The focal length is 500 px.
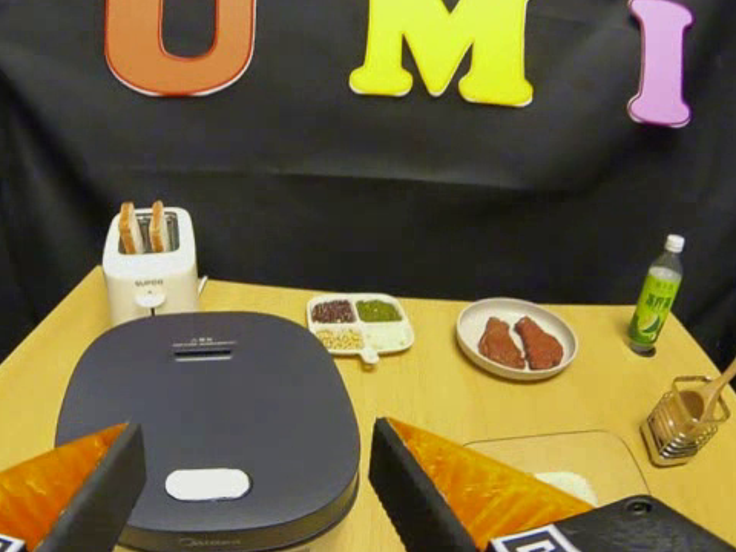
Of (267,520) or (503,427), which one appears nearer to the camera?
(267,520)

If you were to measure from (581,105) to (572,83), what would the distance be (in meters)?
0.046

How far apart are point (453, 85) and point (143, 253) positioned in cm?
59.3

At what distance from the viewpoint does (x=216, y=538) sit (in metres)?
0.219

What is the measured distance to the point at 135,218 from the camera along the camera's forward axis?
2.088ft

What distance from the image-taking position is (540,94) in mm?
790

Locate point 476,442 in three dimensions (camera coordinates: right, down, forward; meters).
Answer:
(0.131, 0.219, 0.533)

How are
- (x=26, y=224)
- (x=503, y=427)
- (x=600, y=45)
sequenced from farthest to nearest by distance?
(x=26, y=224)
(x=600, y=45)
(x=503, y=427)

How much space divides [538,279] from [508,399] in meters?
0.426

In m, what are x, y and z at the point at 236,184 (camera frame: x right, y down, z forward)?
(-0.229, -0.181, 0.824)

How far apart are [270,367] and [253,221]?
1.820 feet

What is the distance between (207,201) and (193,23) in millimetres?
363

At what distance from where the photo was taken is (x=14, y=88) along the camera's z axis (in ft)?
2.119

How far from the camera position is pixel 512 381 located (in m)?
0.646

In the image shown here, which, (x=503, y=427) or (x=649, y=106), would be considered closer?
(x=503, y=427)

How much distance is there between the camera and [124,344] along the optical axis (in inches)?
14.10

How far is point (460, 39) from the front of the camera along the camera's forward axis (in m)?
0.737

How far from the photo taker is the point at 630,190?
0.860 meters

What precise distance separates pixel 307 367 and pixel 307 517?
14.4cm

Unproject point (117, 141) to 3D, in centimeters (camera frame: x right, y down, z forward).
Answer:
(-44.0, -26.6, 75.3)

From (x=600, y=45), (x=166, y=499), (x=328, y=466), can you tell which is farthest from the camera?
(x=600, y=45)

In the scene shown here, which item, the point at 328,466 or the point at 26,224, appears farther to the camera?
the point at 26,224

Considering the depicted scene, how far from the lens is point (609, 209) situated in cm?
88.5
